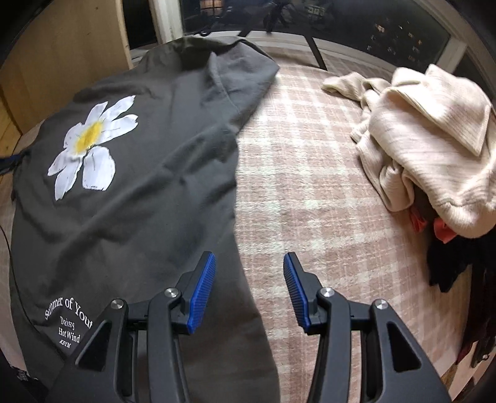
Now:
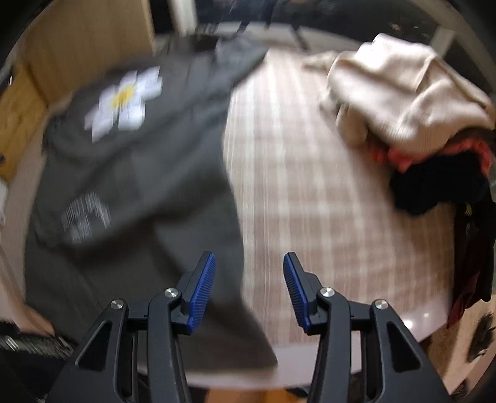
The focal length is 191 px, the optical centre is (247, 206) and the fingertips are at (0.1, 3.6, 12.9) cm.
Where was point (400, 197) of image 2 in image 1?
[435, 272]
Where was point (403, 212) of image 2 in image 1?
[436, 285]
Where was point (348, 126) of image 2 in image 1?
[395, 188]
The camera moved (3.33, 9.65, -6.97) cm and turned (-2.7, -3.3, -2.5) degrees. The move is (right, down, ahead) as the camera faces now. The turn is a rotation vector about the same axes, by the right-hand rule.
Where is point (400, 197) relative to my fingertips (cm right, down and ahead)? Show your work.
Same point in image 1: (435, 272)
Lens distortion: too large to triangulate
Estimated depth ≈ 19.3 cm
Right of the camera ≈ 20.2 cm
Down from the camera ≈ -1.3 cm
Offset = (right, down, depth) - fingertips = (20.2, -1.3, 19.3) - (0.1, 3.6, 12.9) = (20.1, -4.9, 6.4) cm
Between the fingers? no
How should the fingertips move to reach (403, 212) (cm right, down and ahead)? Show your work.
Same point in image 1: (436, 285)
Lens distortion: too large to triangulate
Estimated depth ≈ 19.5 cm
Right of the camera ≈ 21.2 cm
Down from the camera ≈ 0.7 cm
Offset = (right, down, depth) - fingertips = (21.2, 0.7, 19.5) - (0.1, 3.6, 12.9) = (21.1, -2.9, 6.6) cm
Between the fingers? no
